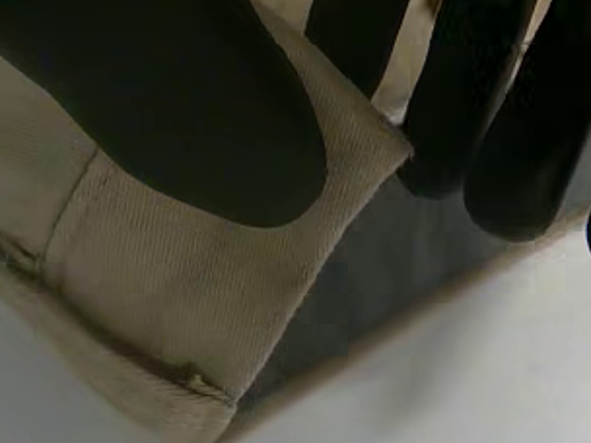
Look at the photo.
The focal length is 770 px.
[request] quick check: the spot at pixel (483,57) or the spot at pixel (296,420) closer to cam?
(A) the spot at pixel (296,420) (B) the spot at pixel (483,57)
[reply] (B) the spot at pixel (483,57)
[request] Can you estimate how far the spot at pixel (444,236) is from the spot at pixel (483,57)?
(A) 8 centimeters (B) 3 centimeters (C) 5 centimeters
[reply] (A) 8 centimeters
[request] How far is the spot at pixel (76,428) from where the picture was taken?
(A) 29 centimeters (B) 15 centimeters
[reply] (B) 15 centimeters
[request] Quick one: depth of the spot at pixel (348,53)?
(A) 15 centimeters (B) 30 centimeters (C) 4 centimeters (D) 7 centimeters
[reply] (A) 15 centimeters
